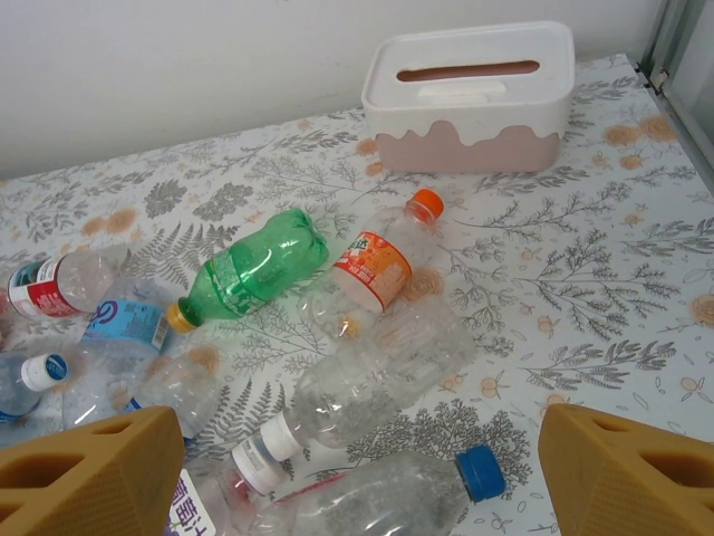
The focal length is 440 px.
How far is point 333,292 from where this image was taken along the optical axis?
0.37 metres

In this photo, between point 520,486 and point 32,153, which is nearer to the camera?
point 520,486

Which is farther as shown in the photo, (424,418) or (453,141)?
(453,141)

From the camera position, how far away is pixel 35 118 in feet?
2.04

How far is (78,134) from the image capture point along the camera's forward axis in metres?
0.65

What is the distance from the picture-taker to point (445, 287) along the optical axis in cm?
38.9

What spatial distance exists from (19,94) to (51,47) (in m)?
0.10

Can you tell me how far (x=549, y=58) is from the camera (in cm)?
39.4

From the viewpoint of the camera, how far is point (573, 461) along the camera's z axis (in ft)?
0.26

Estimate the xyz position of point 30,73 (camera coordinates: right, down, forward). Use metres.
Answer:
(-0.426, -0.252, 0.567)

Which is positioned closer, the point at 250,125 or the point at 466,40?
the point at 466,40

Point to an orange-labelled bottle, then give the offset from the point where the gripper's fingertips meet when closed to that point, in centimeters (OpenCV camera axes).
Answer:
[380, 261], offset (1.7, -3.8, 25.6)

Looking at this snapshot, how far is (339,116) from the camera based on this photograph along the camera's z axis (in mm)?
556

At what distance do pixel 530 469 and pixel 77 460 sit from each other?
299 mm

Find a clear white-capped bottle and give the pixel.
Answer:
(367, 380)

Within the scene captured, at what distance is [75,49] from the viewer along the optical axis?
542 millimetres

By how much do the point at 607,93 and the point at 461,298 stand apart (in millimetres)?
298

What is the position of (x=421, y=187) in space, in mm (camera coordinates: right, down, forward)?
(66, -84, 460)

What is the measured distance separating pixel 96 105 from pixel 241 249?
0.40 m
